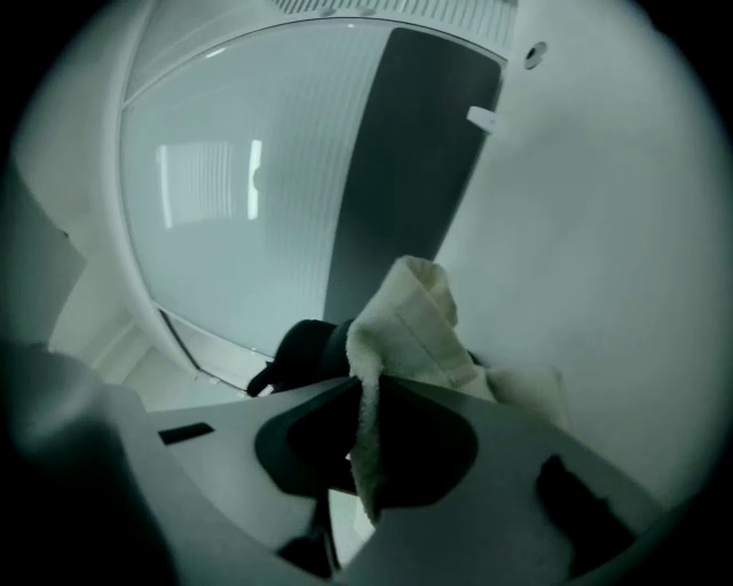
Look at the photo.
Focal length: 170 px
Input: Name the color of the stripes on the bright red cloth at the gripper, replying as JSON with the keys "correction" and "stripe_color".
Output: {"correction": "The cloth at the gripper is pale cream, not bright red, and no colored stripes are visible on it.", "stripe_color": null}
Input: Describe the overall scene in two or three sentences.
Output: A wide-angle view with dark, rounded edges shows a gripper in the foreground with a pale cloth between its jaws. Behind it are a large glossy curved panel, a dark vertical strip and a plain, light-colored wall. The whole picture has a dim, greenish tint.
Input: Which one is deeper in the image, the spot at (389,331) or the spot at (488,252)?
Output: the spot at (488,252)
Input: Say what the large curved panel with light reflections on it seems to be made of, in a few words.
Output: Glass or a similar glossy, see-through material
